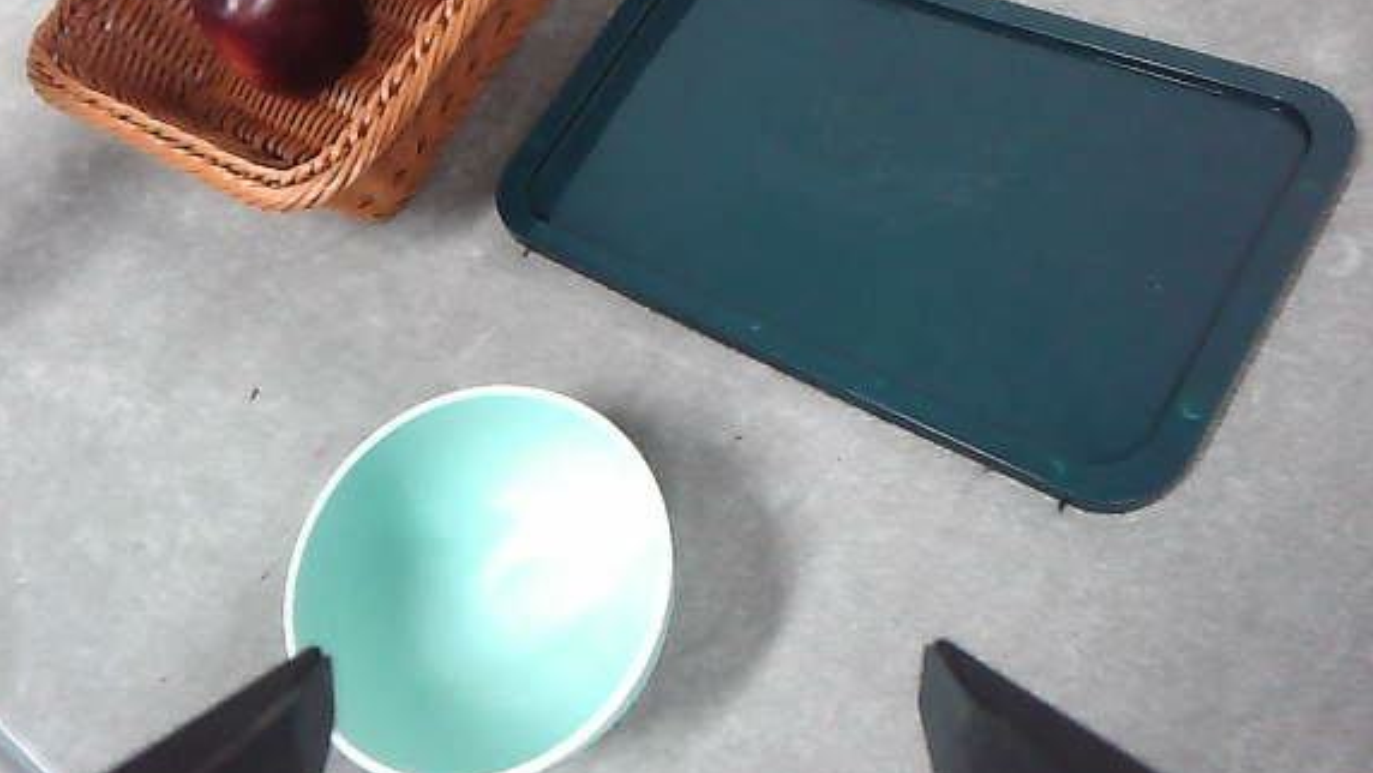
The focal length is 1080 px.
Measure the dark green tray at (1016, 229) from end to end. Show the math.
Physical size ~ 26.8 cm
Edge pixels: (610, 26), (1260, 325)
Apparent size = sqrt((1260 - 610)**2 + (325 - 26)**2) = 715 px
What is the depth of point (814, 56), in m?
0.419
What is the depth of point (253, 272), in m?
0.458
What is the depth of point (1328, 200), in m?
0.340
